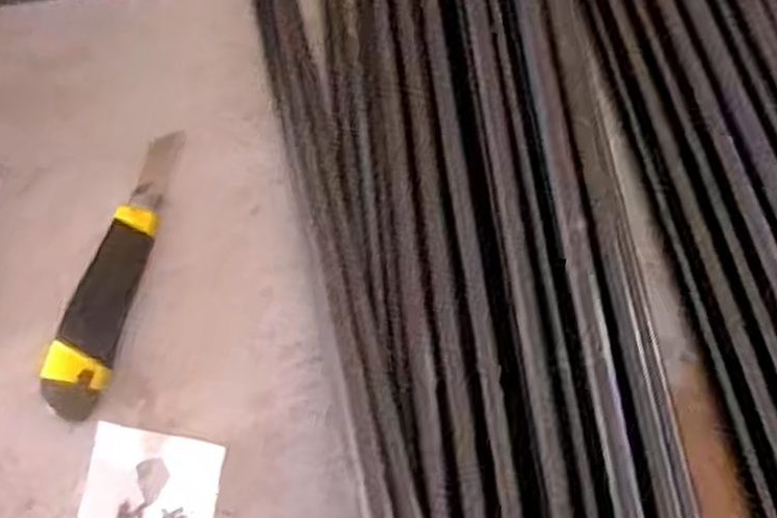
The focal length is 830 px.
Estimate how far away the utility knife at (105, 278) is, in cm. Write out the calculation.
Edge pixels: (172, 132), (57, 414)
Physical size across the view ~ 20.4 cm
Size in the image = sqrt((172 - 57)**2 + (414 - 132)**2) = 305 px
Distance = focal length * physical size / size in the image = 830 * 20.4 / 305 = 55.5 cm
